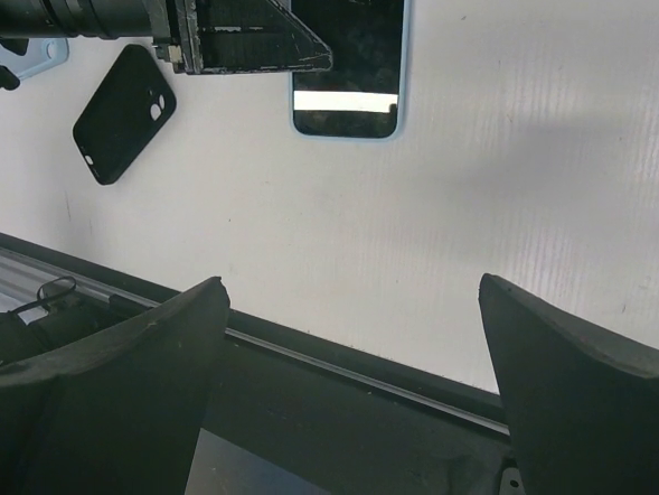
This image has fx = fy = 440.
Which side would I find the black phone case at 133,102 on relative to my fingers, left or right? Left, that's it.
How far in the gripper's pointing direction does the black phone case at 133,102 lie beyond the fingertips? Roughly 28.5 cm ahead of the tips.
